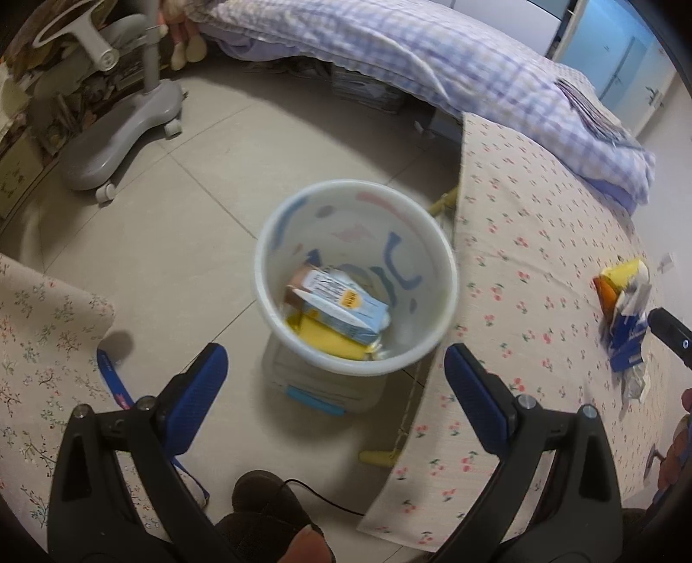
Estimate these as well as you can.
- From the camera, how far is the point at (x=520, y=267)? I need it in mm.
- ~232 mm.
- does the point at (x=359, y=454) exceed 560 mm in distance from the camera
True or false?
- False.
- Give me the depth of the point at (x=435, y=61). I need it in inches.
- ~16 in.
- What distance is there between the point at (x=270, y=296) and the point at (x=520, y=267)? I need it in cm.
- ~25 cm.
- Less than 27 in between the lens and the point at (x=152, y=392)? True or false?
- True.
